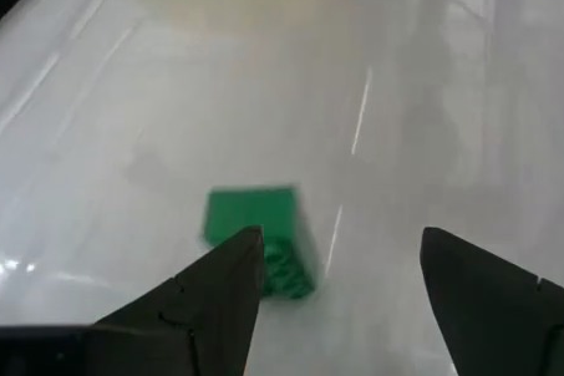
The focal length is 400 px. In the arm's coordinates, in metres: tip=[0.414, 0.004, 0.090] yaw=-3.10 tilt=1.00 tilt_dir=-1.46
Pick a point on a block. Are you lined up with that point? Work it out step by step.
Block: pixel (260, 209)
Where the gripper would land if it went straight down: (353, 325)
Gap right in the image ≈ -0.027 m
Gap up in the image ≈ 0.020 m
Image right, in the arm's axes = (cos(yaw), sin(yaw)) = (cos(-3.10), sin(-3.10)) = (-0.999, -0.042)
Image up, in the arm's axes = (-sin(yaw), cos(yaw)) = (0.042, -0.999)
Move = gap right × image right + gap up × image up = -0.027 × (-0.999, -0.042) + 0.020 × (0.042, -0.999) = (0.028, -0.019) m
New position = tip + move = (0.414, 0.004) + (0.028, -0.019) = (0.442, -0.015) m
Distance to move = √(0.028² + (-0.019)²) = 0.034 m
Lined up (within 0.02 m)? 0.034 ≥ 0.02, so no
